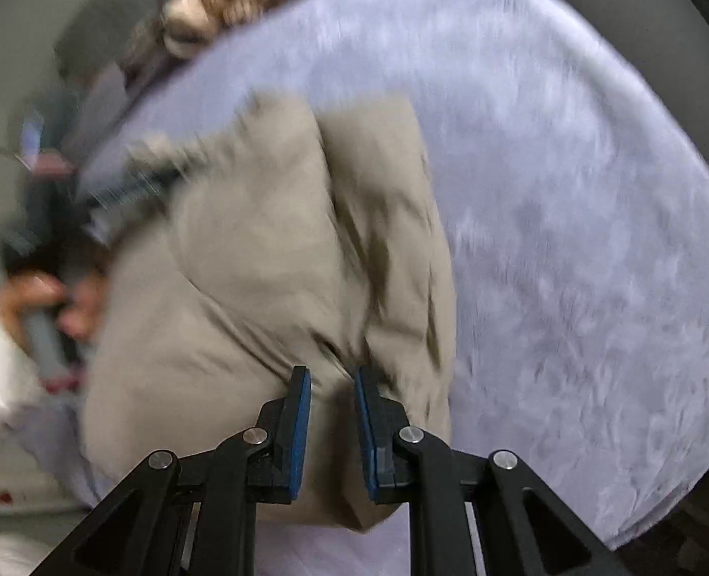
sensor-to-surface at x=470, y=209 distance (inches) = 7.9
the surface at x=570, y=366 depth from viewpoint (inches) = 6.1
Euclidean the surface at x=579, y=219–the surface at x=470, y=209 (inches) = 3.1
